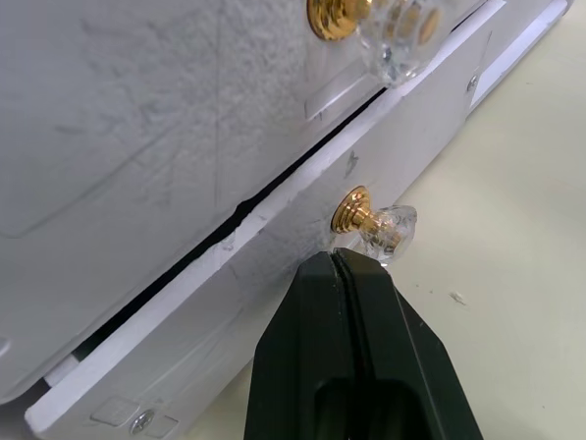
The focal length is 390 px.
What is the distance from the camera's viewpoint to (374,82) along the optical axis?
83mm

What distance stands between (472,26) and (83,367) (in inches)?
4.89

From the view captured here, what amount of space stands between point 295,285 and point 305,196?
19 millimetres

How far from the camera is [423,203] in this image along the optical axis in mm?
148

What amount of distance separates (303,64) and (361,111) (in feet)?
0.090

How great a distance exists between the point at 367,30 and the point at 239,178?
32mm

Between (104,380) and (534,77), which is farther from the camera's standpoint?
(534,77)

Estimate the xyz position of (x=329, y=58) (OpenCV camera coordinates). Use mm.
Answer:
(6, -28, 67)

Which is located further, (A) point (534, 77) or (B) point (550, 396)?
(A) point (534, 77)

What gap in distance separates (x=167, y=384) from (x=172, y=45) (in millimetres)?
65

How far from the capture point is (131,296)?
6.2 centimetres

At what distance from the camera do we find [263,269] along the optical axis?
0.267 feet

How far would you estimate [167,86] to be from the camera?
0.154 ft

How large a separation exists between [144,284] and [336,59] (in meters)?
0.050

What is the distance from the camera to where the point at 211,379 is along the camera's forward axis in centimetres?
9.4

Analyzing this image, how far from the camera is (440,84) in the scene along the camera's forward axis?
4.19 inches

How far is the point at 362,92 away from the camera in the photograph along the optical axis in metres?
0.081

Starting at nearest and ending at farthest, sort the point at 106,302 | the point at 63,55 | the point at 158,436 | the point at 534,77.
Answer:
the point at 63,55
the point at 106,302
the point at 158,436
the point at 534,77

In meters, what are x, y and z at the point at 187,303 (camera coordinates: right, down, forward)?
(-0.019, 0.015, 0.068)

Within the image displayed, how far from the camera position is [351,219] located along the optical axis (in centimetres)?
9.6

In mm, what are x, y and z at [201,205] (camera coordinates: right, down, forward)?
(-15, -2, 62)

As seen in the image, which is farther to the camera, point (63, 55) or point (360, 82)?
point (360, 82)

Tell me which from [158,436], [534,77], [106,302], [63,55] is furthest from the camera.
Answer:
[534,77]
